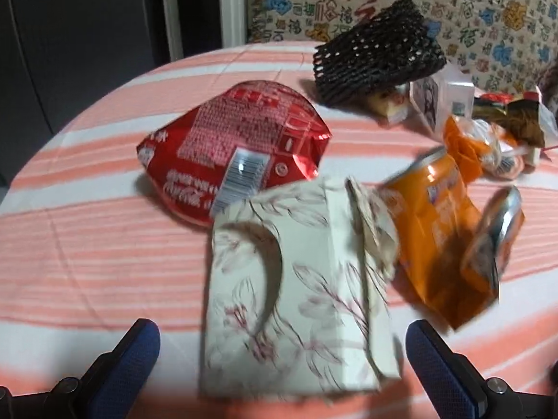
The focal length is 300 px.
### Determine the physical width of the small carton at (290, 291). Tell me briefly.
From the image, the width of the small carton at (290, 291) is estimated at 75 mm.

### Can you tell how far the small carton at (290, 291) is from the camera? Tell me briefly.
The small carton at (290, 291) has a depth from the camera of 110 mm.

